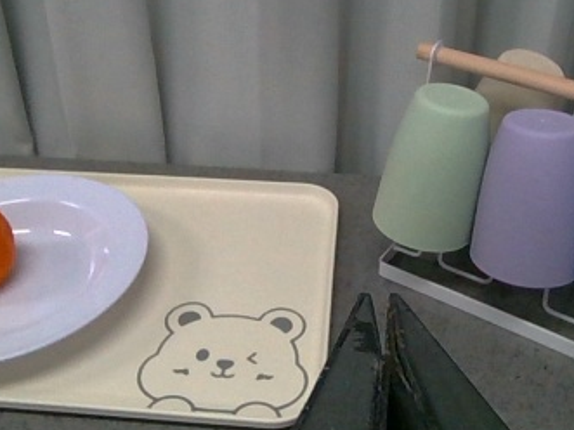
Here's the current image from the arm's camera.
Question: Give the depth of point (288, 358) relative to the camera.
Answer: approximately 49.5 centimetres

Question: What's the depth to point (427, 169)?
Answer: approximately 47.4 centimetres

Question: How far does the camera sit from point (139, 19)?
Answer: approximately 62.5 centimetres

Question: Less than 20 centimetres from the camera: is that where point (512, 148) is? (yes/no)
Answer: no

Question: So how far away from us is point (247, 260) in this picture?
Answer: approximately 58.5 centimetres

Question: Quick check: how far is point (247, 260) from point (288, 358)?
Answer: approximately 11.4 centimetres

